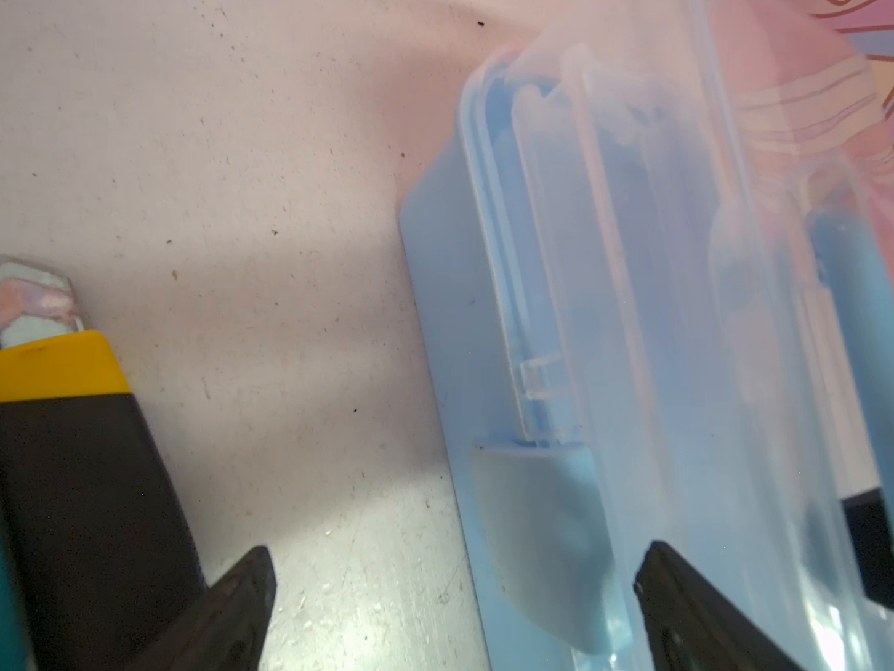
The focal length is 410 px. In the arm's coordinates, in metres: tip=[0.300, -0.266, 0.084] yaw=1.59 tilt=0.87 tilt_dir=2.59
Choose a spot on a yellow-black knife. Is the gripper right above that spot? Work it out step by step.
Yellow-black knife: pixel (71, 485)
Spot straight below the gripper: (344, 524)
Error right in the picture ≈ -0.078 m
Error up in the picture ≈ 0.018 m
Picture right, in the arm's axes = (cos(yaw), sin(yaw)) = (cos(1.59), sin(1.59)) = (-0.019, 1.000)
Picture up, in the arm's axes = (-sin(yaw), cos(yaw)) = (-1.000, -0.019)
Move = error right * picture right + error up * picture up = -0.078 * (-0.019, 1.000) + 0.018 * (-1.000, -0.019) = (-0.017, -0.078) m
New position = tip + move = (0.300, -0.266) + (-0.017, -0.078) = (0.283, -0.344) m
Length of the move = sqrt((-0.017)^2 + (-0.078)^2) = 0.080 m
Lined up (within 0.02 m)? 0.080 >= 0.02, so no
